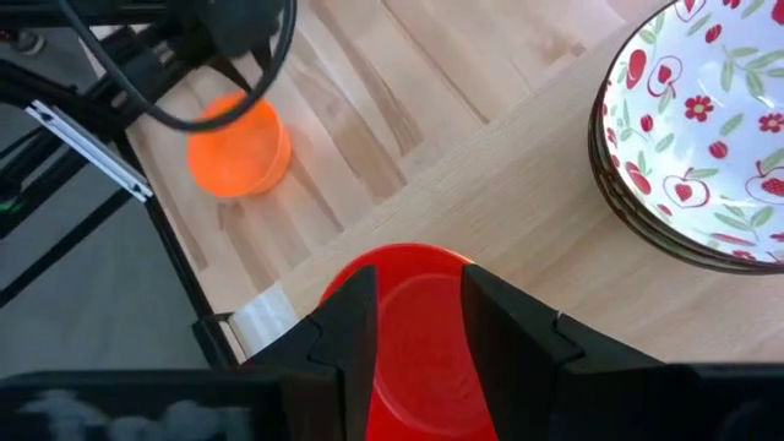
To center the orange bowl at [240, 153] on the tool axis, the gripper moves 0.19 m left and 0.04 m down.
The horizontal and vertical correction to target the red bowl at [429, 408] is 0.01 m right and 0.12 m down.
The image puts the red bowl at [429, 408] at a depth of 0.23 m.
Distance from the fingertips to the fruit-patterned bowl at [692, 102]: 0.18 m.
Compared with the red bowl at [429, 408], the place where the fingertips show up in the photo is higher.
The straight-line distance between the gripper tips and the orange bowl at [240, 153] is 0.42 m.
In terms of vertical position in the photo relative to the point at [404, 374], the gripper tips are further up.
